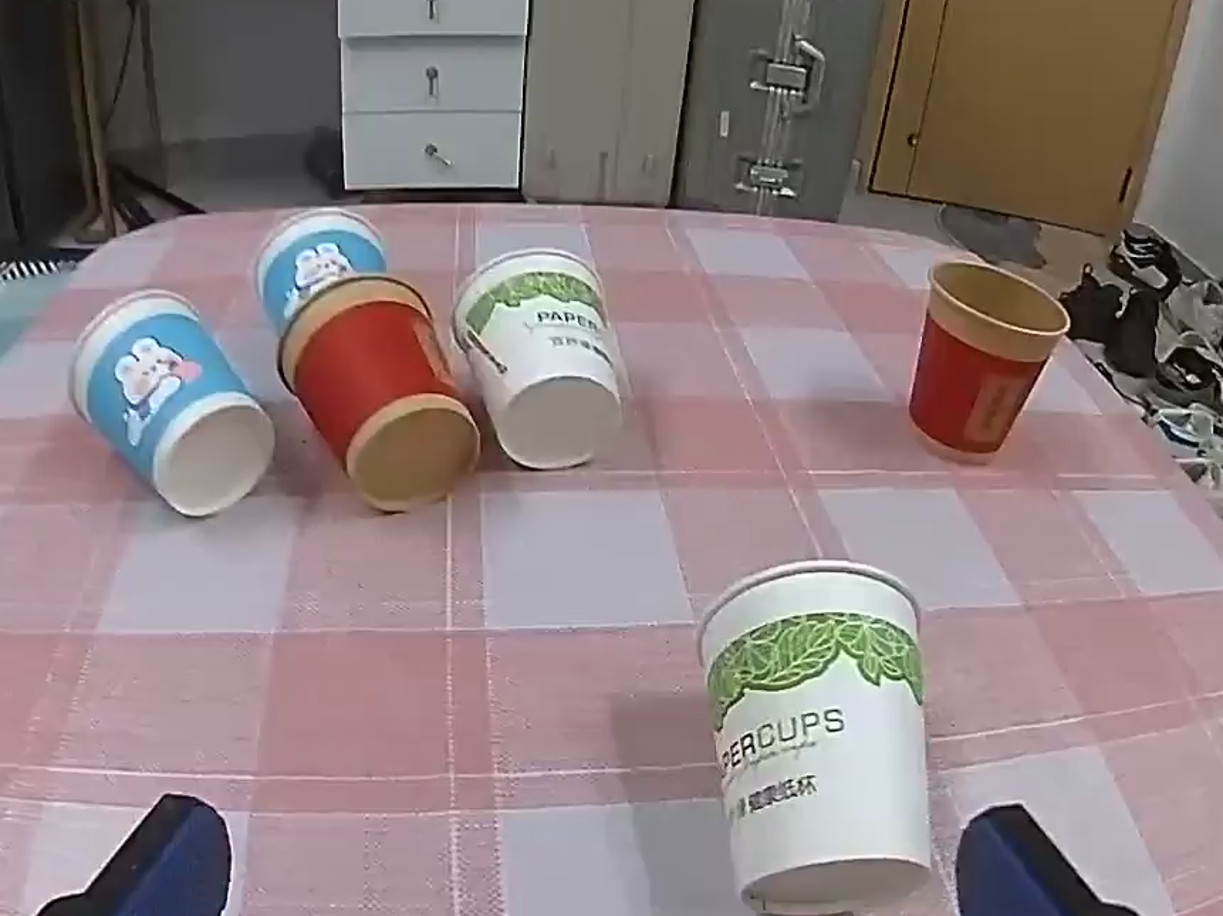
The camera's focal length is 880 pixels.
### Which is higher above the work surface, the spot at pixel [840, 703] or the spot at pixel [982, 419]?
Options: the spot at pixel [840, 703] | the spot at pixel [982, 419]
the spot at pixel [840, 703]

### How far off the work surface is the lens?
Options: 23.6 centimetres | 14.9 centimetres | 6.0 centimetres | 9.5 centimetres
23.6 centimetres

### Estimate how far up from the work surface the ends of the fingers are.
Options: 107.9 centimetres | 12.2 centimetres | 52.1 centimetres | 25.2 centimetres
12.2 centimetres

